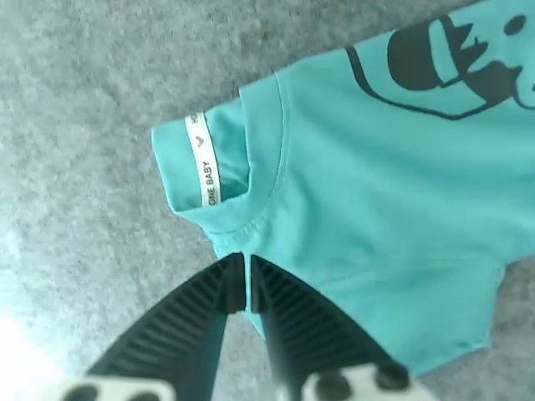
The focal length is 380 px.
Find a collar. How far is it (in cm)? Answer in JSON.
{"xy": [252, 167], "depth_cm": 19.5}
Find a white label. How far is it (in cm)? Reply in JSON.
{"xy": [202, 159], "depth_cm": 19.3}
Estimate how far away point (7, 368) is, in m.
0.26
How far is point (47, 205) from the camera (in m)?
0.23
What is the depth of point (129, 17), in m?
0.20
